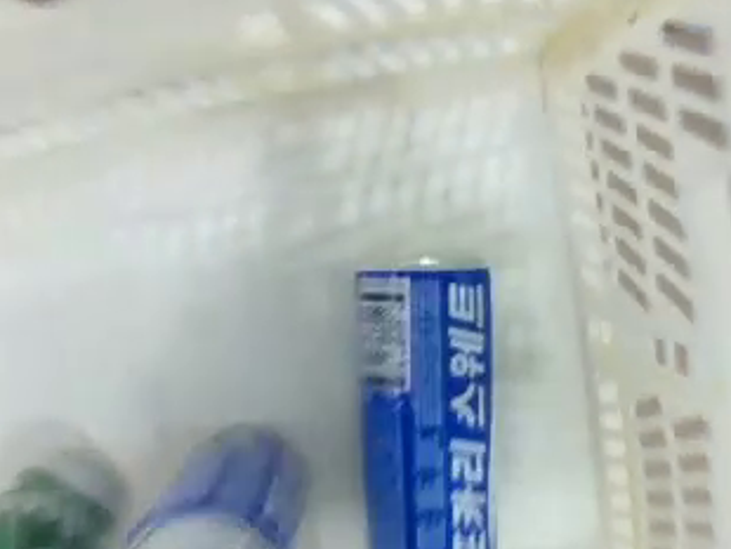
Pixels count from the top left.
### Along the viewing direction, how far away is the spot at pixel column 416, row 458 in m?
0.301

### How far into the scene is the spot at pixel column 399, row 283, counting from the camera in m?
0.300

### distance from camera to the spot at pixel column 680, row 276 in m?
0.236

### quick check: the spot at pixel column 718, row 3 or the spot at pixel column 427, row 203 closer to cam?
spot at pixel column 718, row 3

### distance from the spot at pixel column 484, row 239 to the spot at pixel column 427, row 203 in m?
0.027

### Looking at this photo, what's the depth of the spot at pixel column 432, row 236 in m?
0.342

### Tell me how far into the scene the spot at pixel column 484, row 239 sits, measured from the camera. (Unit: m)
0.344

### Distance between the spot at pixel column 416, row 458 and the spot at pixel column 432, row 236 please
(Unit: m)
0.092

